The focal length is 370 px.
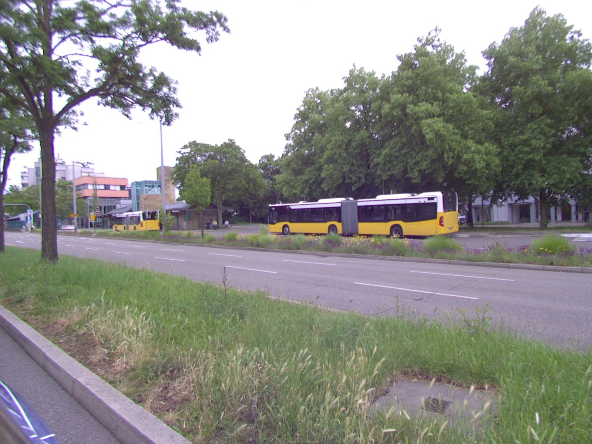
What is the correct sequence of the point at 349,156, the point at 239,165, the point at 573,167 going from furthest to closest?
the point at 239,165
the point at 349,156
the point at 573,167

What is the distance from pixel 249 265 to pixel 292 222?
2008 centimetres

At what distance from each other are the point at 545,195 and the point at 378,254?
1928 centimetres

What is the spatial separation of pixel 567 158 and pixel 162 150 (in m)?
32.9

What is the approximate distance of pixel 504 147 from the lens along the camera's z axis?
87.3 ft

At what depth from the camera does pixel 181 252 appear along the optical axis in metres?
22.0

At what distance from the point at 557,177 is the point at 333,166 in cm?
1638

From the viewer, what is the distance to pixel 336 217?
31.5 metres

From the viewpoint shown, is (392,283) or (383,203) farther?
(383,203)

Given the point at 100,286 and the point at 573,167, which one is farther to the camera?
the point at 573,167

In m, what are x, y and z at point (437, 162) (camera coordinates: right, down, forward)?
(11.12, -4.54, 28.60)

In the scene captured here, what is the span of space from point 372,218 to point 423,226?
5.88m

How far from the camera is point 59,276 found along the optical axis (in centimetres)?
859

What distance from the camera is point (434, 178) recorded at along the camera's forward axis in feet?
89.5

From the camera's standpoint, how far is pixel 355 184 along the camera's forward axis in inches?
1315

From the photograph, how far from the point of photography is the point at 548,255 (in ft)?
38.4

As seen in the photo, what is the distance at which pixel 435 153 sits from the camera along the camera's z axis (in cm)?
2428

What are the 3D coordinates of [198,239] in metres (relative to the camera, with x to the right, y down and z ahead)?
(-7.73, 1.35, 29.75)

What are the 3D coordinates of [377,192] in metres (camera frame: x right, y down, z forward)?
(7.31, -2.58, 32.71)

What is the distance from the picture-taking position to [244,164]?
169 feet

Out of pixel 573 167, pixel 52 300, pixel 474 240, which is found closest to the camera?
pixel 52 300

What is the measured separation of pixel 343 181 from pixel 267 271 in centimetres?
2336
